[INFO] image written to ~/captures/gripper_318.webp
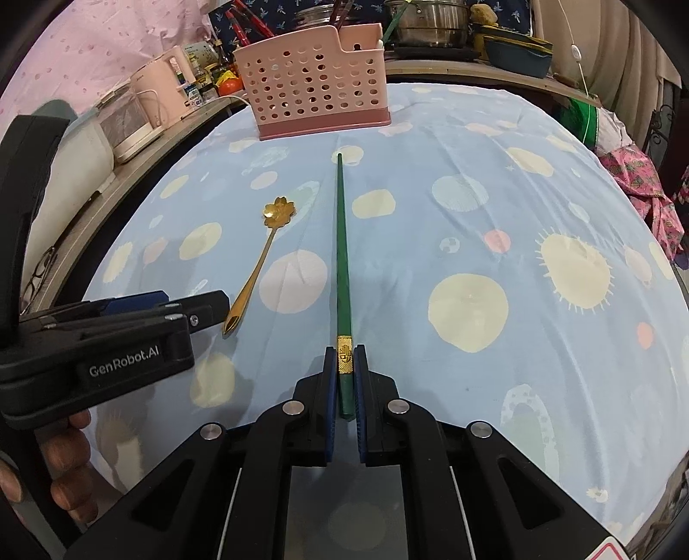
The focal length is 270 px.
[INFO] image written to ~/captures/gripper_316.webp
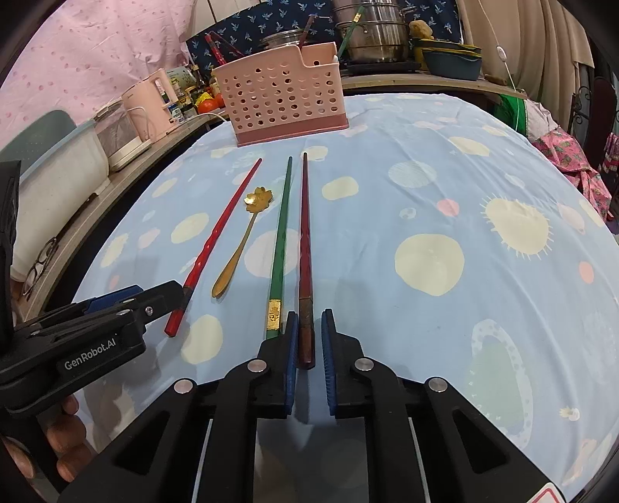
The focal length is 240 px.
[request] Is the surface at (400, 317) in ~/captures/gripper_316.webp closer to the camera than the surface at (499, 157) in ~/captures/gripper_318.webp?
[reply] yes
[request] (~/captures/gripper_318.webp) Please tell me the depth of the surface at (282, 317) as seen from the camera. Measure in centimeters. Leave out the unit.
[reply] 15.3
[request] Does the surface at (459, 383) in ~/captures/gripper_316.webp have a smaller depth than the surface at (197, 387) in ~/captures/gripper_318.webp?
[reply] yes
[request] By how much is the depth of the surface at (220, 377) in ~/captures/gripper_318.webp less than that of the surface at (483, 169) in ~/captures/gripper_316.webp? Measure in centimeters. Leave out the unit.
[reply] 4.8
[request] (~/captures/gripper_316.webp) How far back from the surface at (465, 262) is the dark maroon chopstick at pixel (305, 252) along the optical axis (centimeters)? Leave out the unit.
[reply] 3.3
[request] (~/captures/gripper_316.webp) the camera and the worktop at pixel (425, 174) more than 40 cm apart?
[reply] no
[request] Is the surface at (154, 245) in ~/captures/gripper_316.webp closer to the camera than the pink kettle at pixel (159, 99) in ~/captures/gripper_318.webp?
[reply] yes
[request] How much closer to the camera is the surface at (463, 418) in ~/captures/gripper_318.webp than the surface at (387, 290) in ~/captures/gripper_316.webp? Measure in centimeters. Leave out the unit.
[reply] 2.6
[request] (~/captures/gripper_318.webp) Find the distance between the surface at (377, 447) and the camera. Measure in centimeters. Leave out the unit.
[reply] 6.3
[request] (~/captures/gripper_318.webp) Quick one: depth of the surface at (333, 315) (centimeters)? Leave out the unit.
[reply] 14.8
